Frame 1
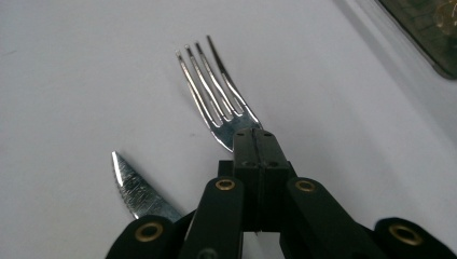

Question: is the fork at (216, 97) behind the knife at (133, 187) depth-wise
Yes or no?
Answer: Yes

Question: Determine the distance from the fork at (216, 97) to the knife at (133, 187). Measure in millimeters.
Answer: 58 millimeters

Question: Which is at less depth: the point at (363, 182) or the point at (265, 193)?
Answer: The point at (265, 193)

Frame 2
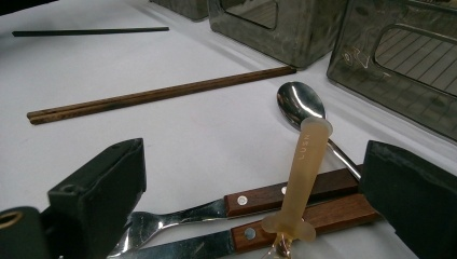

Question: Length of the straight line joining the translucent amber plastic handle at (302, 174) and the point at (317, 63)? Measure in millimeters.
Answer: 142 millimeters

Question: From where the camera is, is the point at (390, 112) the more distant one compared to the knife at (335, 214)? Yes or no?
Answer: Yes

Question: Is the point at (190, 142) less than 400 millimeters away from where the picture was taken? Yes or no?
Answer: Yes

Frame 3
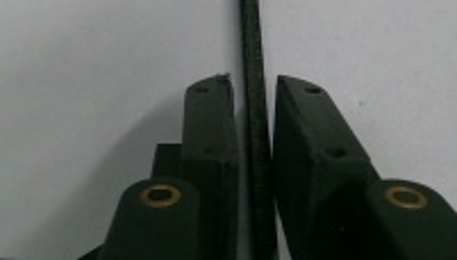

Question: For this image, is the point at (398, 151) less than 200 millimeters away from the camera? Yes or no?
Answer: Yes

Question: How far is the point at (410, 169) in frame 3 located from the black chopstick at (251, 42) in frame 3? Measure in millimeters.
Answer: 48 millimeters

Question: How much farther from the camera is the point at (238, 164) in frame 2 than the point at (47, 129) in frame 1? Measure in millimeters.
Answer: 48 millimeters

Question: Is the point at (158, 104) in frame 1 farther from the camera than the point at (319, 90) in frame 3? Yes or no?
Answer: Yes

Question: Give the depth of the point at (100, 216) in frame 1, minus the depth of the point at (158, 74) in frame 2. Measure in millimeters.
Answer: -147 millimeters

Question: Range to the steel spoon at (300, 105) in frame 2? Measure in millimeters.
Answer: 176 millimeters

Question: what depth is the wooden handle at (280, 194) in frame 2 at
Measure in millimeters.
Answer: 136 millimeters

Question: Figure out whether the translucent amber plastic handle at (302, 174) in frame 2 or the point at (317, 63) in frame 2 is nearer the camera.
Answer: The translucent amber plastic handle at (302, 174) in frame 2

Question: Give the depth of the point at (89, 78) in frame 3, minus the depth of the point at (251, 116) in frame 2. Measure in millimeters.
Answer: -72 millimeters

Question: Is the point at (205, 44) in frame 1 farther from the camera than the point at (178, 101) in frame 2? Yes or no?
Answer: No

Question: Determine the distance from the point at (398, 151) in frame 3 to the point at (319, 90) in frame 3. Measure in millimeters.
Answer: 38 millimeters

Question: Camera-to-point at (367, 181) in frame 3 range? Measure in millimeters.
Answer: 75 millimeters

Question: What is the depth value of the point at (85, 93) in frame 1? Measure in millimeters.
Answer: 120 millimeters

